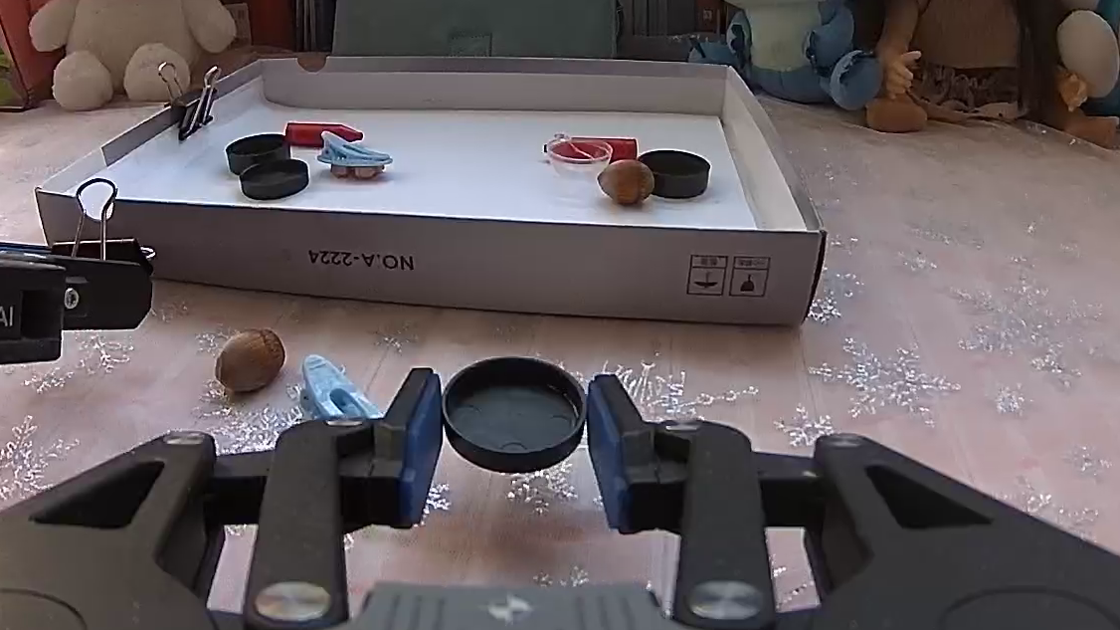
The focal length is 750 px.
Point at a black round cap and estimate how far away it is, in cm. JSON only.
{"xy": [512, 413], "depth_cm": 15.8}
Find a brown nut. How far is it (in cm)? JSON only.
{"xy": [253, 359], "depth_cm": 20.8}
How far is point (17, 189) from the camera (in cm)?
35.1
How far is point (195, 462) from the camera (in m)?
0.081
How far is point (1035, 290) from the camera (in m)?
0.248
